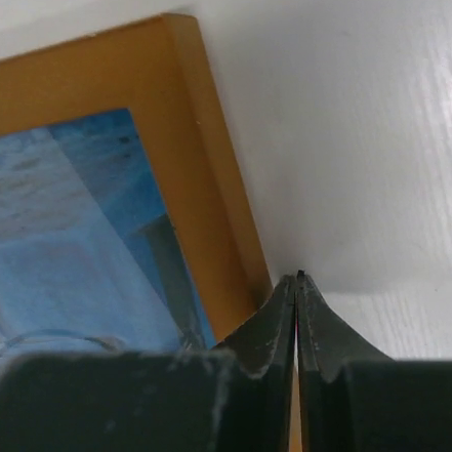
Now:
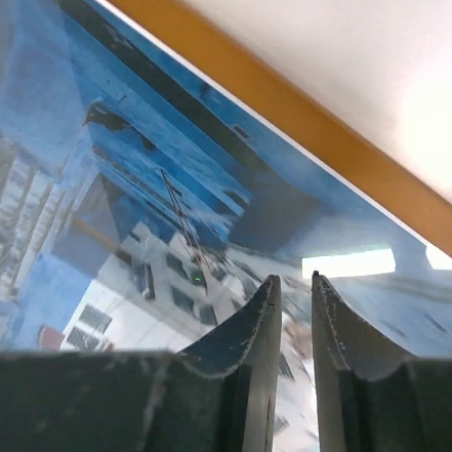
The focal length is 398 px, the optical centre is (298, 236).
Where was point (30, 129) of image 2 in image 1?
out of view
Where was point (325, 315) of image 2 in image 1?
on the gripper
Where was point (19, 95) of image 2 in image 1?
out of view
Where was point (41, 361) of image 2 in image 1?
on the gripper
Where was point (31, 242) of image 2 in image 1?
out of view
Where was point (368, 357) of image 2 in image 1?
on the gripper
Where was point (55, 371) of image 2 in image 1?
on the gripper
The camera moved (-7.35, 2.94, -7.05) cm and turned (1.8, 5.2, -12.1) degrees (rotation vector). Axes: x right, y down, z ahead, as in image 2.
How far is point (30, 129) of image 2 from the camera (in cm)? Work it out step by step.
In image 1: out of view, so can't triangulate
Depth by eye ≈ 24.2 cm
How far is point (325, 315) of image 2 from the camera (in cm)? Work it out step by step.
In image 1: it moves with the camera, so can't triangulate
Depth by eye ≈ 10.2 cm
